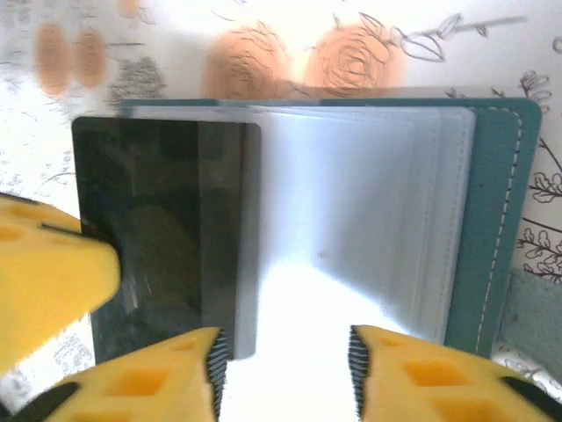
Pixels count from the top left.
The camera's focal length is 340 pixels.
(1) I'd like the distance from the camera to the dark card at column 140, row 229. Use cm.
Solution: 10.2 cm
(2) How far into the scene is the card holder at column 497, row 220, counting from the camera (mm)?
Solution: 82 mm
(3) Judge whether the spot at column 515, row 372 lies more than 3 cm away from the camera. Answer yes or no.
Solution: Yes
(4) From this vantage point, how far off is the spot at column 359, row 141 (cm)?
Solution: 9.6 cm
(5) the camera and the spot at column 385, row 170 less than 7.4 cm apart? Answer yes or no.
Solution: No
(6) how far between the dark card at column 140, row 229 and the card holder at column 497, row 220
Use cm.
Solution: 9.6 cm
